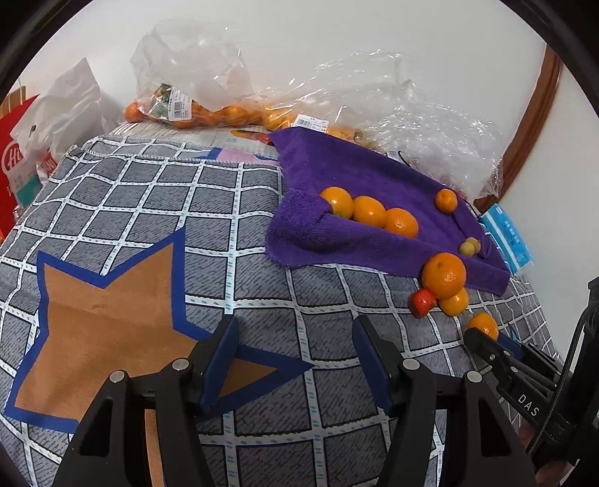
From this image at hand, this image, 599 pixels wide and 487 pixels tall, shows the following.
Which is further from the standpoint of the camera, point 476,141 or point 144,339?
point 476,141

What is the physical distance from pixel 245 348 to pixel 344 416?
0.064 metres

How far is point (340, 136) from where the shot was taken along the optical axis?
330mm

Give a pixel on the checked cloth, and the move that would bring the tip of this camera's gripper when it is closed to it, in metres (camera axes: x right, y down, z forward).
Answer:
(158, 210), offset (-0.110, -0.075, 0.028)

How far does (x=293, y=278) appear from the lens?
6.25 inches

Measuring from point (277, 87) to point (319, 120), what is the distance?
0.101m

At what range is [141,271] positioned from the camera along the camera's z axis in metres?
0.119

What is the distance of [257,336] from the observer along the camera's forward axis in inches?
4.69

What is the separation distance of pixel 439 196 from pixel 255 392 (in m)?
0.390

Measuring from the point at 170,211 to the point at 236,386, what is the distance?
139mm

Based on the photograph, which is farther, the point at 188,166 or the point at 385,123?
the point at 385,123

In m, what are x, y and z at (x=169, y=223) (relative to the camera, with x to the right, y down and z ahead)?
(-0.095, -0.028, 0.153)

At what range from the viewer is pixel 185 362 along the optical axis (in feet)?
0.235

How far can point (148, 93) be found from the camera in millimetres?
210

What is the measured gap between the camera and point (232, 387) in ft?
0.316

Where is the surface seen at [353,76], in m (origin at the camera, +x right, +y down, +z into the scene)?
(0.098, -0.312, 0.291)

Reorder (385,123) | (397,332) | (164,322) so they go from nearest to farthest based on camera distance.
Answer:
1. (164,322)
2. (397,332)
3. (385,123)

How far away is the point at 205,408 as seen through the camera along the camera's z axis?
6.0 cm
